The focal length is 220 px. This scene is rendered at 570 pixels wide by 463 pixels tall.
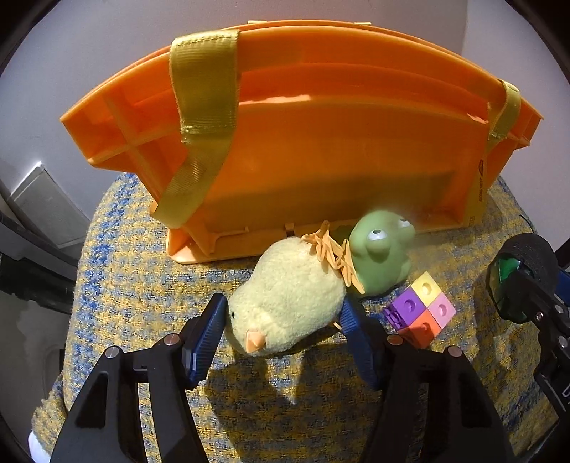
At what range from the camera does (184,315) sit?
0.141 m

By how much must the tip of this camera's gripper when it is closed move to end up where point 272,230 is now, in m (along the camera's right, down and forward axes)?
(-0.008, -0.043, 0.028)

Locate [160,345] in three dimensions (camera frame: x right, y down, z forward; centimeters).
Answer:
(-4.7, 4.0, 6.8)

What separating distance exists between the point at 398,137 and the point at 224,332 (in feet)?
0.447

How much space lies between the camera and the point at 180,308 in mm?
144

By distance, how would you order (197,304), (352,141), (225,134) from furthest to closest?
(197,304) > (352,141) > (225,134)

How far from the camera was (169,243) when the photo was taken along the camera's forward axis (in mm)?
153

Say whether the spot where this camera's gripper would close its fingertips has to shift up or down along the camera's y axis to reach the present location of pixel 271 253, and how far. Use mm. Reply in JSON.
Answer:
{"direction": "up", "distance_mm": 29}

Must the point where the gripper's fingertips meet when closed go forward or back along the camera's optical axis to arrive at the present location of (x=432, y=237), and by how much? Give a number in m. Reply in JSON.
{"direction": "forward", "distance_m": 0.028}

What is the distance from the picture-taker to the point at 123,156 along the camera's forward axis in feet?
0.241

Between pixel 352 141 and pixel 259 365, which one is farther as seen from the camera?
pixel 259 365

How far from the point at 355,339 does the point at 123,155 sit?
0.131 m

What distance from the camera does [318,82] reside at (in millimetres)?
62

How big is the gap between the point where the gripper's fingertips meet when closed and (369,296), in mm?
59

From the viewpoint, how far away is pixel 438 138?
0.085m

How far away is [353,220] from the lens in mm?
157

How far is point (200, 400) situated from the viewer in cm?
11.0

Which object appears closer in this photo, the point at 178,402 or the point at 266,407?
the point at 178,402

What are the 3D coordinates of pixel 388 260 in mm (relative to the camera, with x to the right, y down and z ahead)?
(60, 10, 114)

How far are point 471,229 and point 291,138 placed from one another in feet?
0.643

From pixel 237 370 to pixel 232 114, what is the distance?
14.0 centimetres

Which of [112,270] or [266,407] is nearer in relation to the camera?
[266,407]

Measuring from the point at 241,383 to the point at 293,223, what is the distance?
4.55 inches

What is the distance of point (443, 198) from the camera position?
0.463 ft

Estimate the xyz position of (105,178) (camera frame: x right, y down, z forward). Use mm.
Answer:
(-366, -132, 329)

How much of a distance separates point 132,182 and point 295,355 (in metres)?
0.273

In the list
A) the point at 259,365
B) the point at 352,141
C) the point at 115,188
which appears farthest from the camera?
the point at 115,188
